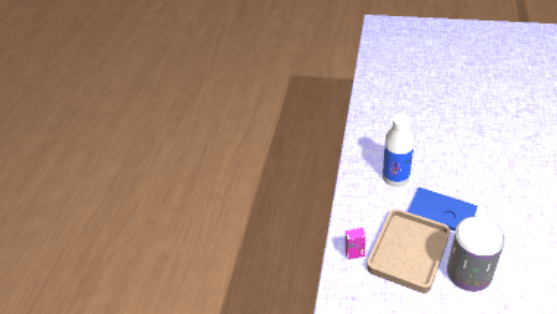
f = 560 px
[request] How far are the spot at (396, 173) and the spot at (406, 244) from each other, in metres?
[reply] 0.141 meters
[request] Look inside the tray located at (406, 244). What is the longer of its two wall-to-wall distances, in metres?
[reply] 0.127 meters
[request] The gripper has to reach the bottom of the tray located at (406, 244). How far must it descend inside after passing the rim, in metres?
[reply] 0.014 meters
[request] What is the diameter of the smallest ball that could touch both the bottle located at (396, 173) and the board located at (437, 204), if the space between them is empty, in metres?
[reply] 0.026 meters
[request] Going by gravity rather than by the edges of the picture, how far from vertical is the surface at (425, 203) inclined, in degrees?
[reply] 90 degrees
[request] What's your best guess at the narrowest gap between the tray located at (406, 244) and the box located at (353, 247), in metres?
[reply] 0.011 meters
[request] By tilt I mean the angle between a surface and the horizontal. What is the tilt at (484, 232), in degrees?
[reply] 0 degrees
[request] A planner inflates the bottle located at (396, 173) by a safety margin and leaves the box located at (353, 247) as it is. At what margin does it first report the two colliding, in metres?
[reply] 0.157 meters
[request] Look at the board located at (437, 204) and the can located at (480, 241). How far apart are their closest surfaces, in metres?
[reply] 0.040 meters
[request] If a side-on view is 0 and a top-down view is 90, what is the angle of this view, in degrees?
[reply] 46 degrees
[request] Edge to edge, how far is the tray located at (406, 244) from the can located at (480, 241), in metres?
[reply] 0.013 meters
